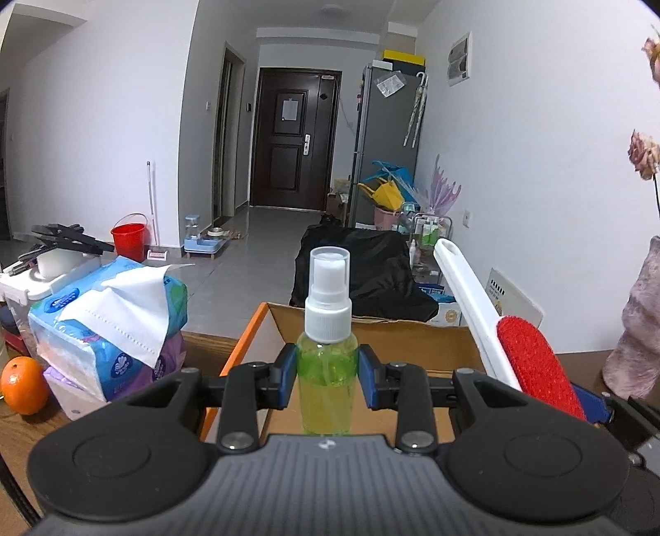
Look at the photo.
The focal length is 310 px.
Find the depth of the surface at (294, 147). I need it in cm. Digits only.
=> 413.8
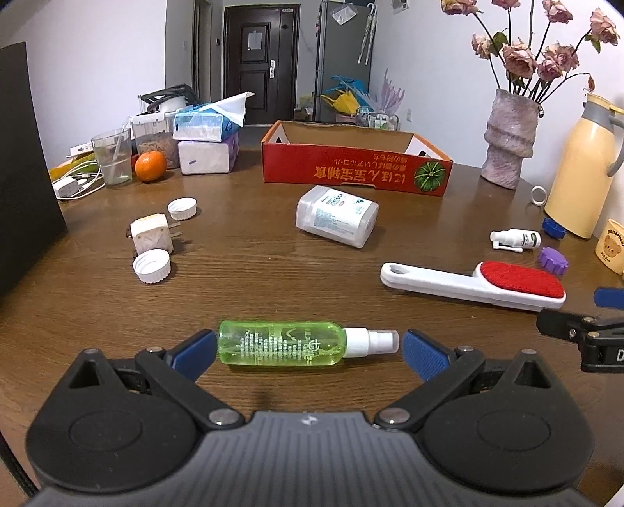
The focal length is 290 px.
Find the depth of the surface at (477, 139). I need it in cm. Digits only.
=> 105.9
